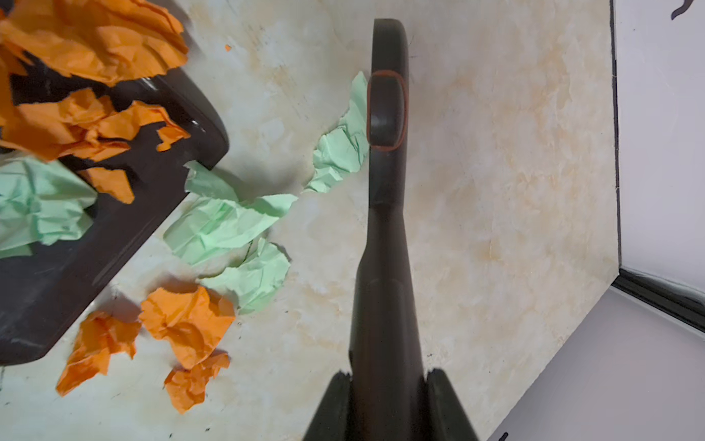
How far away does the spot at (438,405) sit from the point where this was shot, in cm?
7.9 cm
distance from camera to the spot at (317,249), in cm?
29.2 cm
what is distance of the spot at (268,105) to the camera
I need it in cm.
23.5 cm
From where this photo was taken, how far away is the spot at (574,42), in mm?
352 mm
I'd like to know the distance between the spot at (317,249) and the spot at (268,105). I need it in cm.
11.4 cm
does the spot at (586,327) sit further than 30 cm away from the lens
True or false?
true
